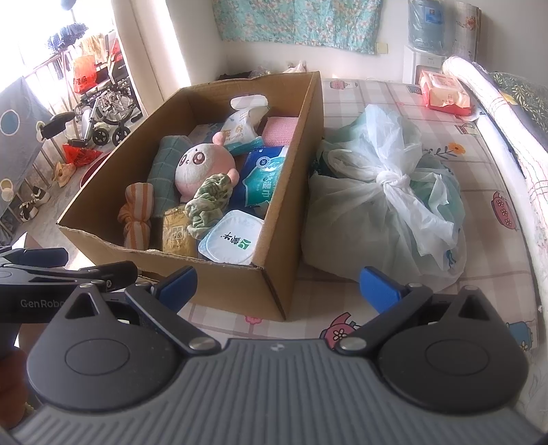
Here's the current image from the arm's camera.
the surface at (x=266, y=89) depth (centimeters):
44.5
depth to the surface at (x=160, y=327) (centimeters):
6.1
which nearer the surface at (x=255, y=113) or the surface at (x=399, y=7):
surface at (x=255, y=113)
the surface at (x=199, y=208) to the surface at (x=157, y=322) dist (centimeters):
21.7
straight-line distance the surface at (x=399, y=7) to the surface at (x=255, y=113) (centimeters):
170.0
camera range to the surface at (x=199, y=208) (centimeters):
27.0
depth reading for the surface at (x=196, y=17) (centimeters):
136.4
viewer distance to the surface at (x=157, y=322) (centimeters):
6.2
